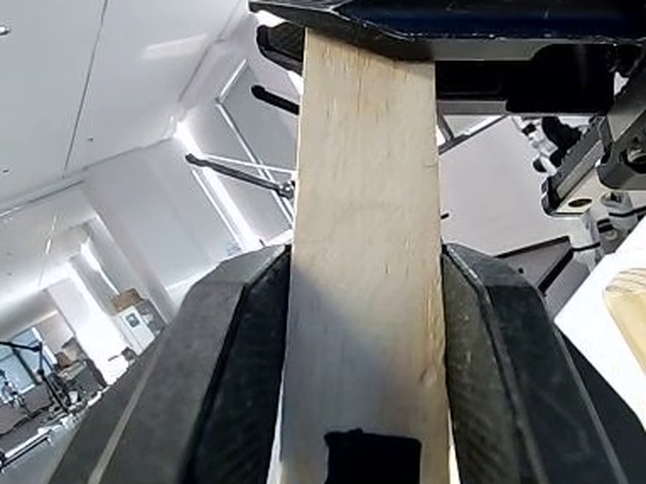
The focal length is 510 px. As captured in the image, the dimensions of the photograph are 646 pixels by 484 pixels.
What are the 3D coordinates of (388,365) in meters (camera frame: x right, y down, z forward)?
(0.011, 0.020, 0.085)

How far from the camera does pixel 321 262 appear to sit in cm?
9.2

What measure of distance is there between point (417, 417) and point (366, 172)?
0.046 m

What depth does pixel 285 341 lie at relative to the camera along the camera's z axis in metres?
0.086

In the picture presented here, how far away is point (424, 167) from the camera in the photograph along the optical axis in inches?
4.05

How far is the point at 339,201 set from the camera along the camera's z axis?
3.88 inches

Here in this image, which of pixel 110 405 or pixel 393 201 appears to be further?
pixel 393 201

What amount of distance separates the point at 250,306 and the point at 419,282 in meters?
0.032

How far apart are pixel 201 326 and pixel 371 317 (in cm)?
3.1

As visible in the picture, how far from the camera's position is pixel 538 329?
0.063 metres

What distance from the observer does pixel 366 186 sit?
100 millimetres

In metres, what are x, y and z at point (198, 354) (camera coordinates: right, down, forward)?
(-0.015, 0.014, 0.065)

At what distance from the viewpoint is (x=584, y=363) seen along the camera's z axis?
0.197 feet

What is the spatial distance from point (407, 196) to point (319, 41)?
0.140ft

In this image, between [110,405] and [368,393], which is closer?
[110,405]

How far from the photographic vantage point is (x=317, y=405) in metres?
0.085

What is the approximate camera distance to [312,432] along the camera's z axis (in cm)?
8.4

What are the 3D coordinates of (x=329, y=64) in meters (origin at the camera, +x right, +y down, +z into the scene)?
(0.001, -0.038, 0.109)
